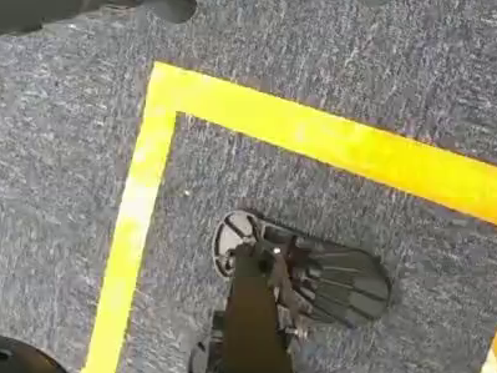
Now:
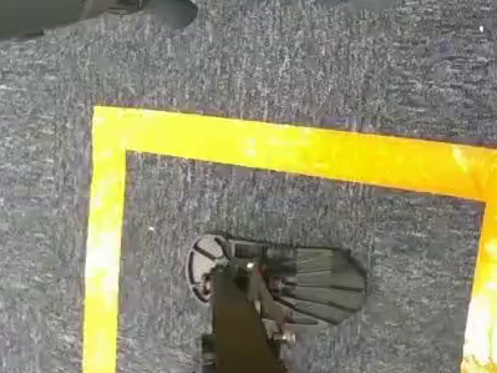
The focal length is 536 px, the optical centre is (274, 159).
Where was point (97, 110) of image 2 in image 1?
[157, 66]
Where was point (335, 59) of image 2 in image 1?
[405, 60]
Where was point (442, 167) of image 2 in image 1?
[494, 193]
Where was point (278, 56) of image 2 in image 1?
[347, 46]
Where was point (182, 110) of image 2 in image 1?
[240, 82]
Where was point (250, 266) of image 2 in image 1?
[277, 251]
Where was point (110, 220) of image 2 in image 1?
[149, 176]
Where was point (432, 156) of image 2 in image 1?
[486, 180]
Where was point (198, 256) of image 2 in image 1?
[227, 230]
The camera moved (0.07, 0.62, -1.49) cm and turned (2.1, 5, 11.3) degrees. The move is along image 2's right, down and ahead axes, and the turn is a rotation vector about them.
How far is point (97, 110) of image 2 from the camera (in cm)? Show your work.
Same point in image 1: (157, 66)
Lens distortion: small
Without the rotation = (157, 66) rotated by (-2.1, -5, -11.3) degrees = (93, 114)
Shift in x = 93 − 97 = -4 px, too small to triangulate
Depth ≈ 75.0 cm
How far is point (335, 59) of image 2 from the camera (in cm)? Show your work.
Same point in image 1: (405, 60)
Lens distortion: small
Without the rotation = (405, 60) rotated by (-2.1, -5, -11.3) degrees = (337, 63)
Shift in y = 63 − 59 = 4 px, too small to triangulate
Depth ≈ 61.0 cm
